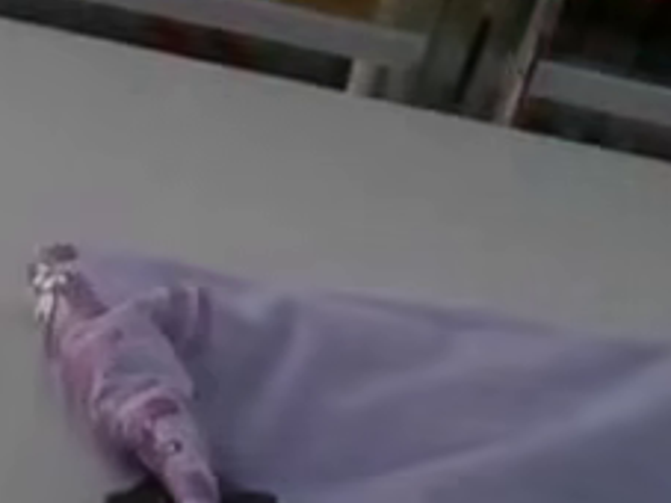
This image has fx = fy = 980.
[request] Tell me if the spot at pixel (350, 329) is beyond 20 cm from the camera.
A: No B: Yes
[reply] B: Yes
[request] If you measured from the camera, would the spot at pixel (403, 252) or the spot at pixel (462, 173) be closer?
A: the spot at pixel (462, 173) B: the spot at pixel (403, 252)
[reply] B: the spot at pixel (403, 252)
[request] So how far away from us is the spot at pixel (509, 72) in this picture?
A: 193.1 cm B: 29.8 cm C: 55.5 cm D: 103.5 cm
[reply] D: 103.5 cm
[request] Depth of the spot at pixel (45, 220) from the viewer?
A: 66.6 cm B: 9.2 cm C: 34.4 cm D: 17.8 cm
[reply] C: 34.4 cm
[request] Estimate how far the spot at pixel (45, 220) lies from the spot at pixel (509, 72) in the physical scene.
A: 76.1 cm B: 160.6 cm C: 36.0 cm D: 338.9 cm
[reply] A: 76.1 cm
[request] Distance from camera to the spot at pixel (240, 158): does it exceed 90 cm?
A: No B: Yes
[reply] A: No
[request] Is the separation between the spot at pixel (119, 152) and the camera under 30 cm?
A: No B: Yes
[reply] A: No
[request] Estimate the real-world distance between the spot at pixel (240, 158) and the spot at pixel (350, 329).
A: 17.1 cm B: 10.3 cm C: 28.4 cm
[reply] A: 17.1 cm
